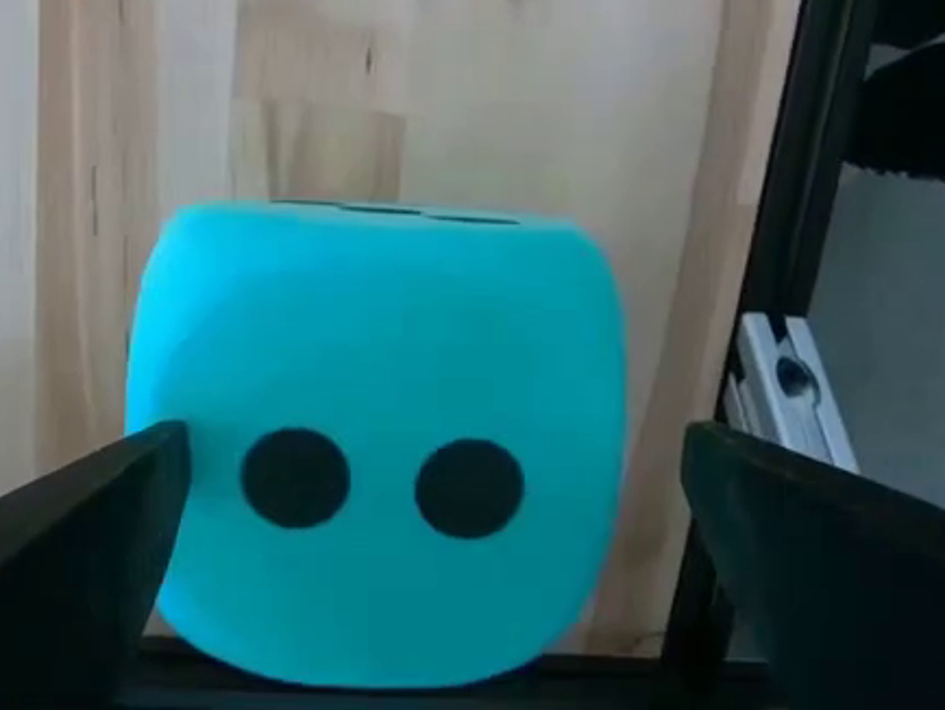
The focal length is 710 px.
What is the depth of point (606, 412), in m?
0.10
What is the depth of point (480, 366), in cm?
10.2
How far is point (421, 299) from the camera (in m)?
0.10
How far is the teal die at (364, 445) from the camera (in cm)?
10.7
